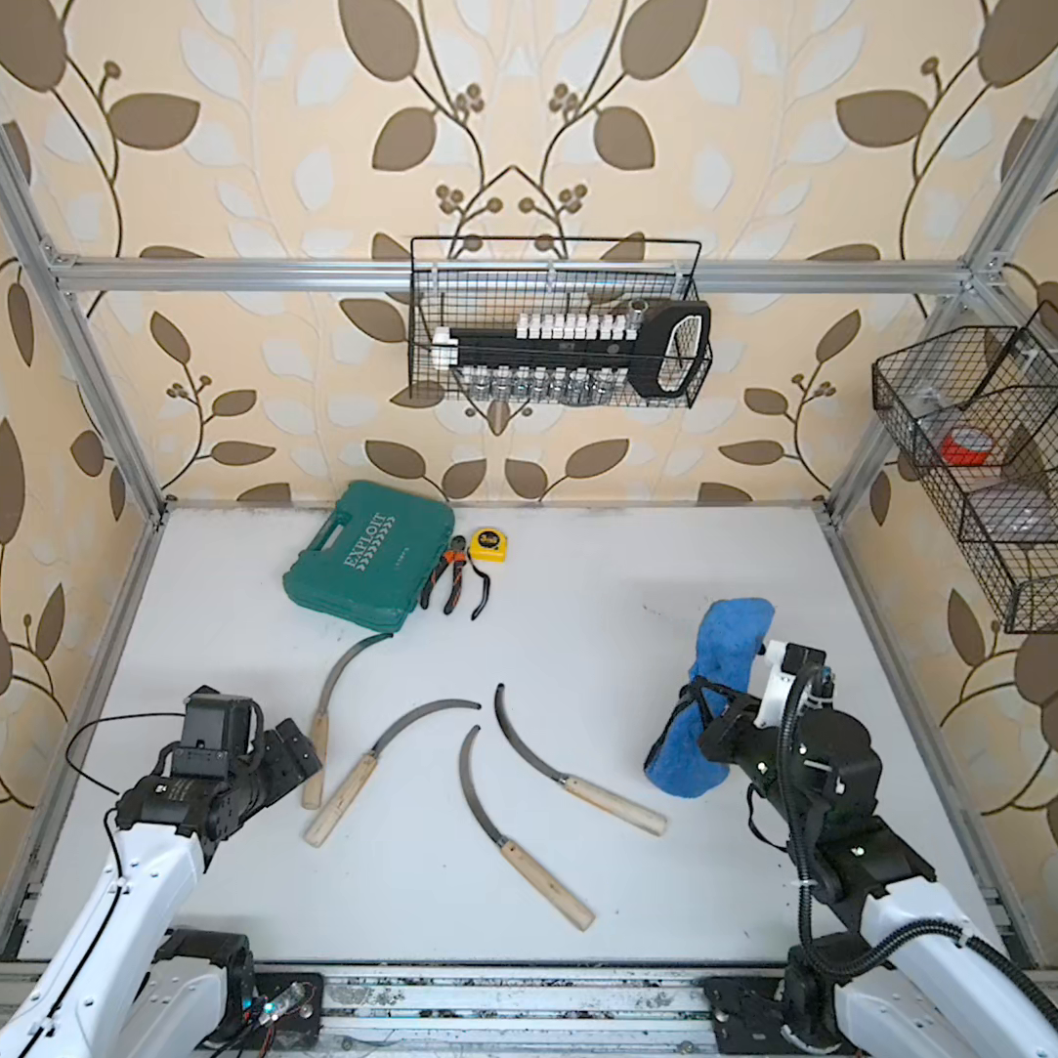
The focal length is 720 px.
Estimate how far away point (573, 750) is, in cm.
93.6
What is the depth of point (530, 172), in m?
0.856
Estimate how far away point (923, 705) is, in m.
1.041
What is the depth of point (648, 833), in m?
0.873
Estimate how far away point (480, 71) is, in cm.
77.7
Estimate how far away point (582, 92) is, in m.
0.790
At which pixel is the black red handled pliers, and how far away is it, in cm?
(458, 557), 114.4 cm
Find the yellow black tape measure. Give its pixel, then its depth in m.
(487, 544), 1.147 m
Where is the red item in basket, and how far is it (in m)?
(967, 444), 0.822 m
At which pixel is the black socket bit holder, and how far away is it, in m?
(663, 348), 0.853 m
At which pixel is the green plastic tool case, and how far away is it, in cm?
(370, 558), 109.1 cm
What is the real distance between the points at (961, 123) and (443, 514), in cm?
80.4
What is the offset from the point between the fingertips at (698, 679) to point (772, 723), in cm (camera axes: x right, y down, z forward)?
4.1, 3.1, -9.6
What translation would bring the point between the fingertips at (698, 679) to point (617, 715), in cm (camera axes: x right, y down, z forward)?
-5.8, 7.0, 15.0
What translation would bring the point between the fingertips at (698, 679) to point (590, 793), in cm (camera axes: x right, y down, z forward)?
-10.7, 15.5, 8.3
